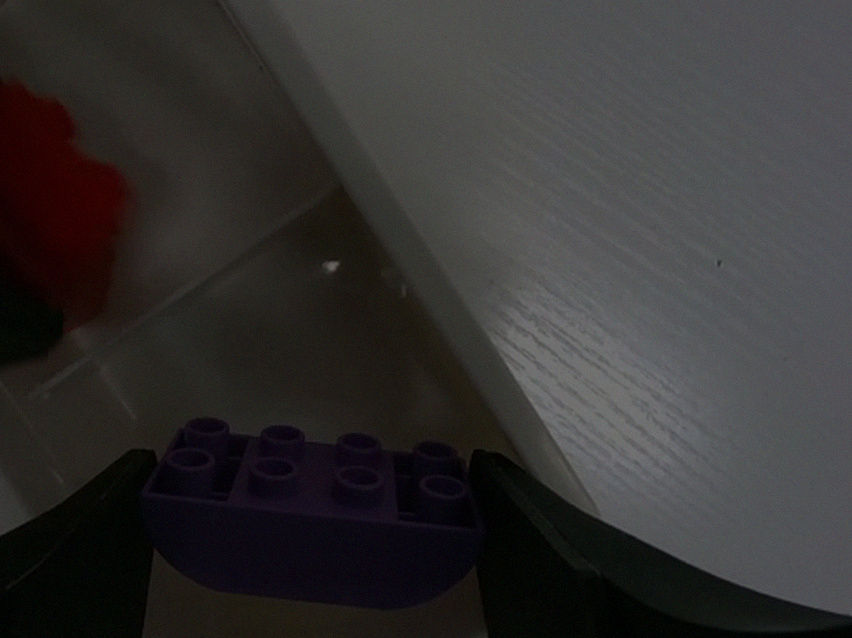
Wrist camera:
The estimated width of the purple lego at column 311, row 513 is 1.2 inches.
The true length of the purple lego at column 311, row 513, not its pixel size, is 2.2 inches.
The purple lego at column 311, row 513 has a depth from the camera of 4.7 inches.
